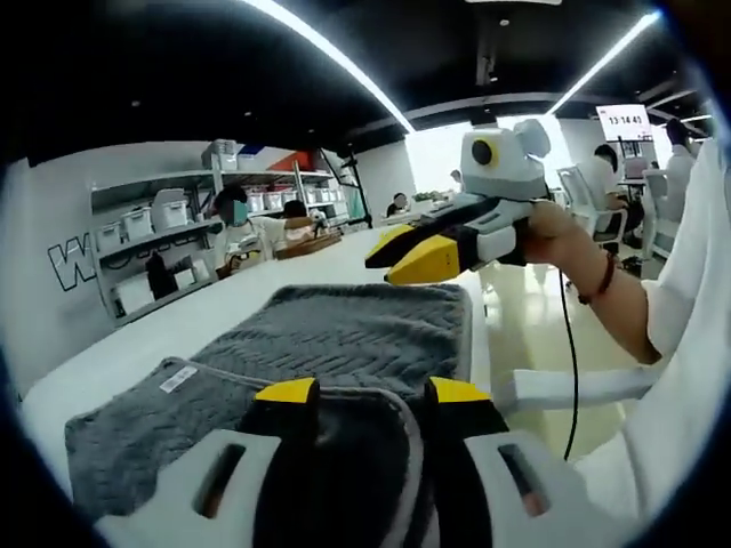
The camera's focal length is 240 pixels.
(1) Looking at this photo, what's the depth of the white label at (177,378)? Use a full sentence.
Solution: From the lens, the white label at (177,378) is about 18.3 centimeters away.
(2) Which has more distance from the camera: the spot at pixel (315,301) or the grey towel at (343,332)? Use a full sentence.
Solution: Comparing how far the grey towel at (343,332) and the spot at pixel (315,301) are from the camera, the farther is the spot at pixel (315,301).
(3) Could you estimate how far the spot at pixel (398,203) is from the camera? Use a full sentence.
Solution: The estimated depth of the spot at pixel (398,203) from the camera is 478.9 centimeters.
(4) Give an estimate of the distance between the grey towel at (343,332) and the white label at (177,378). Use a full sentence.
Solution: The distance from the grey towel at (343,332) to the white label at (177,378) is 20.1 centimeters.
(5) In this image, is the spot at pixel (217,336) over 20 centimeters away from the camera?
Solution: yes
